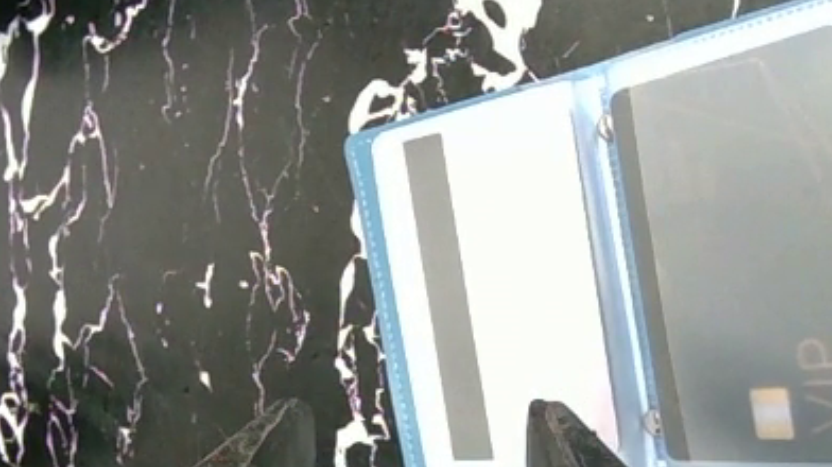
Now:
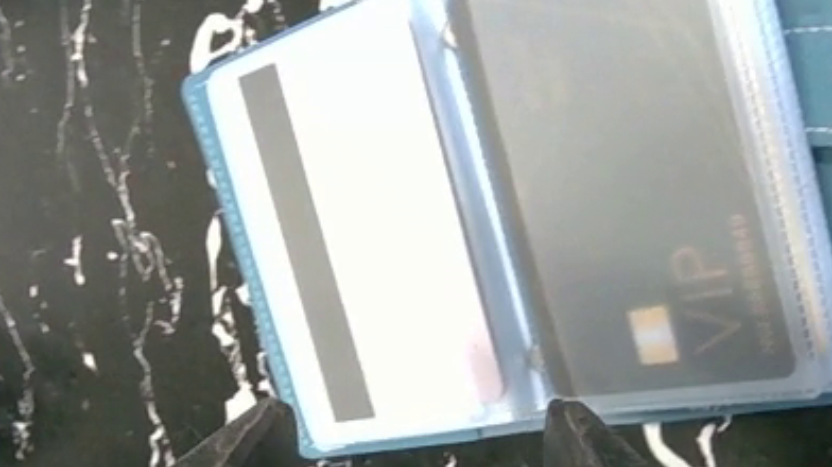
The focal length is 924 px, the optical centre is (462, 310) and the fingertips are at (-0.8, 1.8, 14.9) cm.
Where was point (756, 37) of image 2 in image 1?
out of view
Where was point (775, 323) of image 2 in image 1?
out of view
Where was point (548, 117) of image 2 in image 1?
[695, 210]
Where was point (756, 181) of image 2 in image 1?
out of view
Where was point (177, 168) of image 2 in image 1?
[321, 213]
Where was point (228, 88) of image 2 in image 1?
[391, 149]
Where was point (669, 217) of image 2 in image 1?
[800, 311]
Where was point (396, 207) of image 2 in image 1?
[538, 273]
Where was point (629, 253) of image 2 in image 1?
[758, 338]
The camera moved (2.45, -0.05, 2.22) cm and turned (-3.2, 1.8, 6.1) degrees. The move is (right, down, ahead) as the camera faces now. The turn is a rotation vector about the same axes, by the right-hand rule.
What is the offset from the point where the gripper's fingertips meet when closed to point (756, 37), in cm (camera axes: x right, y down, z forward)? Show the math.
Match in image 1: out of view, so can't triangulate
Depth by eye ≈ 15.0 cm
Right of the camera = (x - centre x) × depth / focal length = (756 - 462) × 15.0 / 924 = 4.8 cm
Down from the camera = (y - centre y) × depth / focal length = (37 - 310) × 15.0 / 924 = -4.4 cm
Offset = (right, down, depth) - fingertips = (4.8, -4.4, 15.0) - (-0.8, 1.8, 14.9) = (5.6, -6.2, 0.1) cm
Between the fingers? no
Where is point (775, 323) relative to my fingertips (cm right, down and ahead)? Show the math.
Match in image 1: out of view, so can't triangulate
Depth by eye ≈ 15.8 cm
Right of the camera = (x - centre x) × depth / focal length = (775 - 462) × 15.8 / 924 = 5.4 cm
Down from the camera = (y - centre y) × depth / focal length = (323 - 310) × 15.8 / 924 = 0.2 cm
Offset = (right, down, depth) - fingertips = (5.4, 0.2, 15.8) - (-0.8, 1.8, 14.9) = (6.2, -1.6, 0.9) cm
Between the fingers? no
